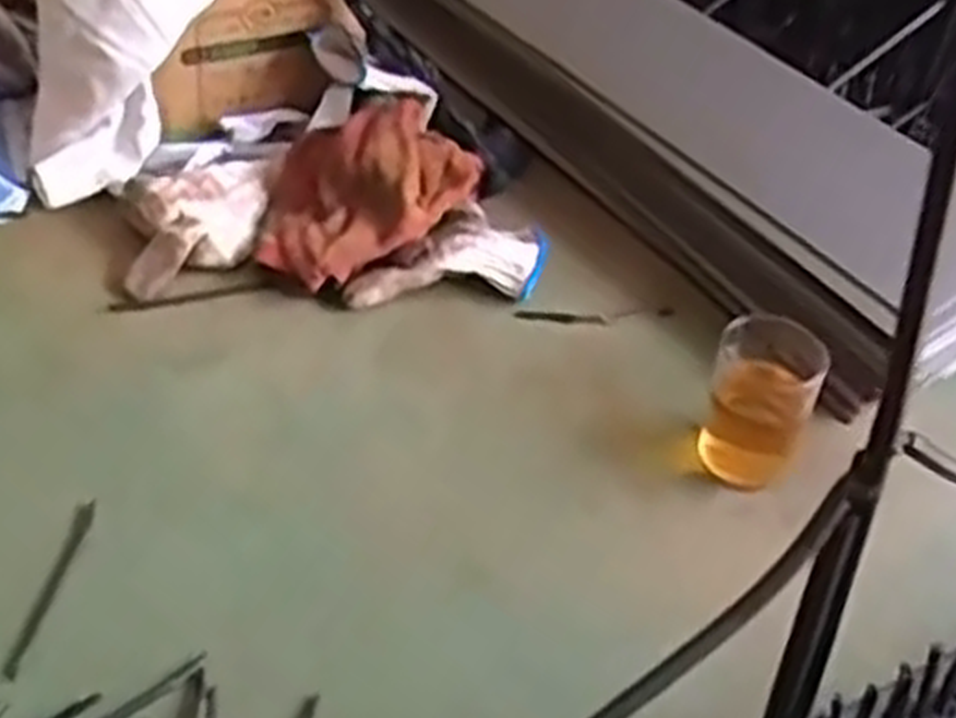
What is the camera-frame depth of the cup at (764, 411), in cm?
69.2
